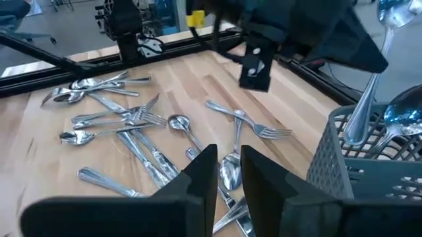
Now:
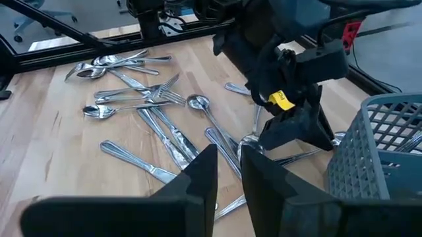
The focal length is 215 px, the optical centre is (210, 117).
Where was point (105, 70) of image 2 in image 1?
[83, 94]
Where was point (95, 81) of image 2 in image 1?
[73, 106]
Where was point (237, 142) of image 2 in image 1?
[219, 161]
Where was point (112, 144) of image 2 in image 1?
[91, 171]
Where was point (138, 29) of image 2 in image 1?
[117, 51]
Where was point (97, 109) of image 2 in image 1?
[75, 135]
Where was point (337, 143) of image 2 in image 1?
[313, 154]
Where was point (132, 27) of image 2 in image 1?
[111, 49]
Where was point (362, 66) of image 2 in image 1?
[336, 76]
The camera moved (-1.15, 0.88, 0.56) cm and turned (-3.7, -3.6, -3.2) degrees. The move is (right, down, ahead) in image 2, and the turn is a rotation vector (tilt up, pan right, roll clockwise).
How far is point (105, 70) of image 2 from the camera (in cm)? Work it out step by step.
Same point in image 1: (83, 94)
Lens distortion: small
Corrected for the turn = (83, 94) rotated by (3.7, 3.6, 3.2) degrees = (101, 74)
Shift in x = 101 - 105 = -4 px, too small to triangulate
Estimated depth: about 52.0 cm
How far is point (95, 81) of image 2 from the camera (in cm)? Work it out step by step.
Same point in image 1: (73, 106)
Lens distortion: small
Corrected for the turn = (73, 106) rotated by (3.7, 3.6, 3.2) degrees = (92, 86)
Shift in y = 86 - 81 = 5 px, too small to triangulate
Estimated depth: about 49.6 cm
